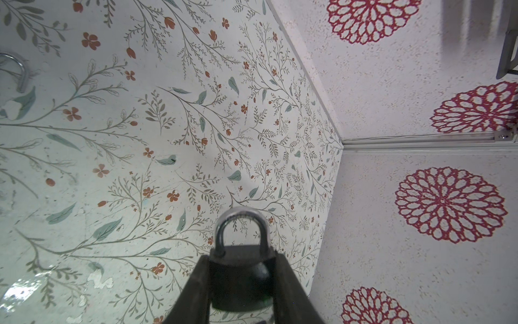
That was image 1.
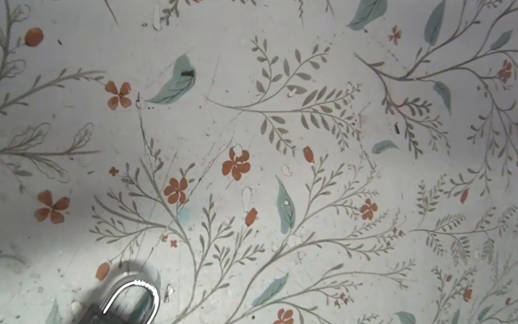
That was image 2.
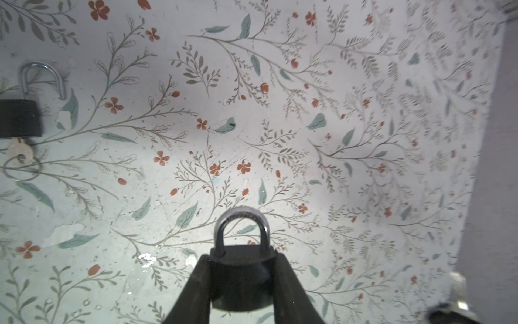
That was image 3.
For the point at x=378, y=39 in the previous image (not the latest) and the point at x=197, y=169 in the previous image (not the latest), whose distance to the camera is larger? the point at x=378, y=39 in the previous image (not the latest)
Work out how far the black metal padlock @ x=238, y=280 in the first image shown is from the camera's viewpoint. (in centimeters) 7.7 centimetres
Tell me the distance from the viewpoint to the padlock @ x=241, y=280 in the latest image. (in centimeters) 7.8 centimetres
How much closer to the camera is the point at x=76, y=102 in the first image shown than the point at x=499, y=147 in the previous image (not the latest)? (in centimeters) 13.4 centimetres
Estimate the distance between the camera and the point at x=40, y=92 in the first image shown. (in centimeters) 16.0 centimetres
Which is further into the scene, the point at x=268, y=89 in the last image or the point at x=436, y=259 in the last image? the point at x=436, y=259 in the last image
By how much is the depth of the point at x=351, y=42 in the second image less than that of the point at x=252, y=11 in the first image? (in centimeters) 15.3 centimetres
